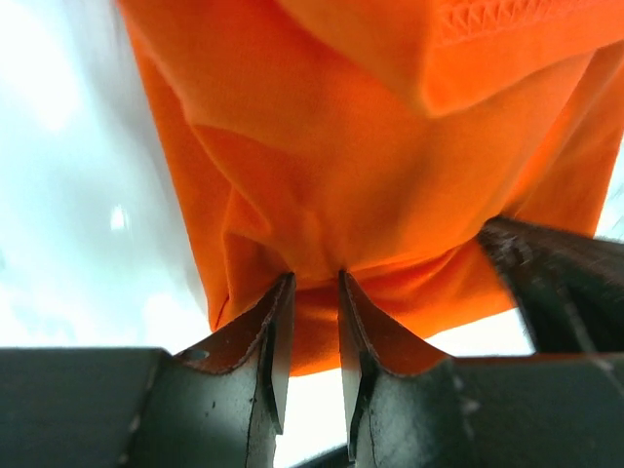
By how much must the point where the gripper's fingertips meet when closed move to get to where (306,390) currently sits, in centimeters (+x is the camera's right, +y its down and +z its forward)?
(-0.4, 6.4, 5.4)

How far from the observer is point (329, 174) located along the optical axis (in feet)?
0.397

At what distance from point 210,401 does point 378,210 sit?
99 millimetres

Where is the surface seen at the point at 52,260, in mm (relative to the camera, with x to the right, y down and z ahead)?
(-80, 8, 114)

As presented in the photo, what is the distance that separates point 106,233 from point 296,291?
68mm

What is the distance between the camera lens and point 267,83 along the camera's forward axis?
0.327 feet

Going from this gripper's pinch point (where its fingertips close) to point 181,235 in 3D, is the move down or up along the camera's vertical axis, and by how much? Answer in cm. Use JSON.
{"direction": "up", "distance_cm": 1.9}

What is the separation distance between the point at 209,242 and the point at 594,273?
130mm

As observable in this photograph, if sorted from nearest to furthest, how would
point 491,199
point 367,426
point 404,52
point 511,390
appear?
point 511,390, point 367,426, point 404,52, point 491,199

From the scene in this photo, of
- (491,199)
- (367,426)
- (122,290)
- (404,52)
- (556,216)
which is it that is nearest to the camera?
(367,426)

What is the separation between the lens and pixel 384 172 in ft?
0.419

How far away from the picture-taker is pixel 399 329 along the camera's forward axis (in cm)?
9.3

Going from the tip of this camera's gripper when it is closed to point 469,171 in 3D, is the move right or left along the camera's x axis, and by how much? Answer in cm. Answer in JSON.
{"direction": "right", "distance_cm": 5.7}

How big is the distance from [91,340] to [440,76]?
147 millimetres

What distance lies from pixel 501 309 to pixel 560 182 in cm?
6.6

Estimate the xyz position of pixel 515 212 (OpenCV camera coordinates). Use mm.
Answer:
(88, -10, 169)

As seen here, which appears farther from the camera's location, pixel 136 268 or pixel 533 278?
pixel 533 278

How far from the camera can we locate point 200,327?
0.151 metres

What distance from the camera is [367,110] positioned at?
0.115 meters

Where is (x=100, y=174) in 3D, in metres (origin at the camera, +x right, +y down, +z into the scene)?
(-0.060, -0.017, 0.106)

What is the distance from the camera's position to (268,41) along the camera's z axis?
96 mm

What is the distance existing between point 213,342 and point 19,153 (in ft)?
0.230

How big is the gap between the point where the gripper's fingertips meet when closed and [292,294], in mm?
13

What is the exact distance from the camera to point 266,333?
91mm

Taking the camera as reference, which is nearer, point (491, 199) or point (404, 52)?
point (404, 52)

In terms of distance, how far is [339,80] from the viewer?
0.108 metres

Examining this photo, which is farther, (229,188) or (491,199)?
(491,199)
